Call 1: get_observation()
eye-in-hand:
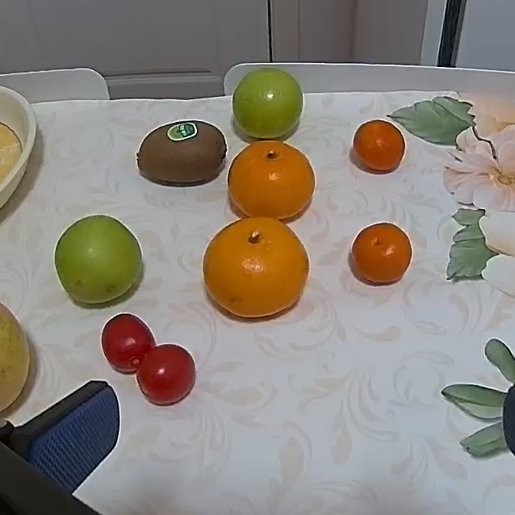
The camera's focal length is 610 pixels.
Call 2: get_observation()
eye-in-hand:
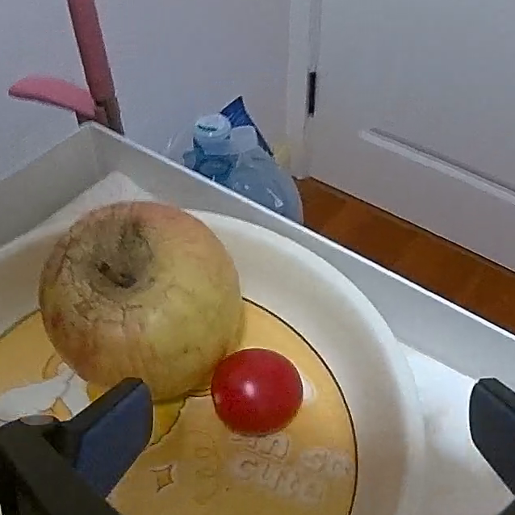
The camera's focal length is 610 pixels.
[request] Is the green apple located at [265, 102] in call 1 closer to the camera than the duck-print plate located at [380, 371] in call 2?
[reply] no
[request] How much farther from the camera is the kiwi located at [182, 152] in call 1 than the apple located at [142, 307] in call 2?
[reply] 23.0 centimetres
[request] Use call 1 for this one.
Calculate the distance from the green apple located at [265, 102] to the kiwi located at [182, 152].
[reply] 7.5 centimetres
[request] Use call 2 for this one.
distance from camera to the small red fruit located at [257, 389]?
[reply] 20.6 centimetres
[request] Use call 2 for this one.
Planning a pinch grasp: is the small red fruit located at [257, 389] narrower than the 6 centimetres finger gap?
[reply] yes
